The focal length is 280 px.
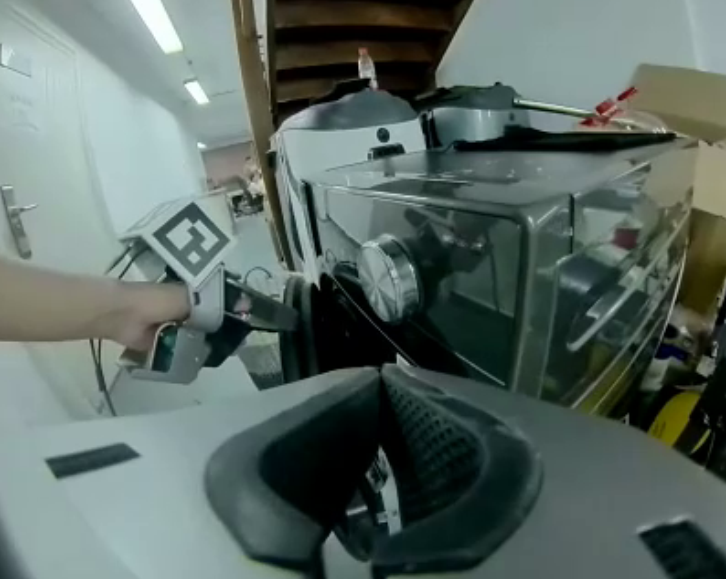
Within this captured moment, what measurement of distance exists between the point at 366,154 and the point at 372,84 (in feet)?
0.91

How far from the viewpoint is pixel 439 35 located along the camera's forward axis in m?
1.34

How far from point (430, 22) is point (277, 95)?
1118 mm

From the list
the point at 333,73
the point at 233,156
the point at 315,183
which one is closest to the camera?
the point at 315,183

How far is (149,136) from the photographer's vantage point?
2433 mm

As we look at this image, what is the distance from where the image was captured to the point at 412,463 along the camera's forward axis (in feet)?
0.33

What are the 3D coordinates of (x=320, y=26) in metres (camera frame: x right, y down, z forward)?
(-0.257, -1.380, 1.055)

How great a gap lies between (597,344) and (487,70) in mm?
1844

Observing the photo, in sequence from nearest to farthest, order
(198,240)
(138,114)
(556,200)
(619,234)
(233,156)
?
(556,200)
(619,234)
(198,240)
(138,114)
(233,156)

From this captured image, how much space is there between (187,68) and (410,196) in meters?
4.38

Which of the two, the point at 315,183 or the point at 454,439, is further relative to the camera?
the point at 315,183

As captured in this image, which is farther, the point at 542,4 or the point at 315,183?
the point at 542,4

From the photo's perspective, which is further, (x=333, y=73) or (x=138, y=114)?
(x=138, y=114)

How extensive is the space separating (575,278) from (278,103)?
2.00 meters

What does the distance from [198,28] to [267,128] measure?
1.86 m

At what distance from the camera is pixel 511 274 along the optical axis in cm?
11.5

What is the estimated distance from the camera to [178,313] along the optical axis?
0.750 ft

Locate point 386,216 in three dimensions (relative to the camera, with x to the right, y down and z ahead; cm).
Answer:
(1.7, -5.4, 19.8)

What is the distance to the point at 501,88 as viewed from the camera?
1.00 metres

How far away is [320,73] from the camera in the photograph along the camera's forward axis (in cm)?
147.8

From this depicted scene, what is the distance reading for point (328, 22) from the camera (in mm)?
1040

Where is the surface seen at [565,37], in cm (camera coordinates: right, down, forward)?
(99.4, -117.7, 77.7)

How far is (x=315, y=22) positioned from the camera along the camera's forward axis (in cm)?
102.0
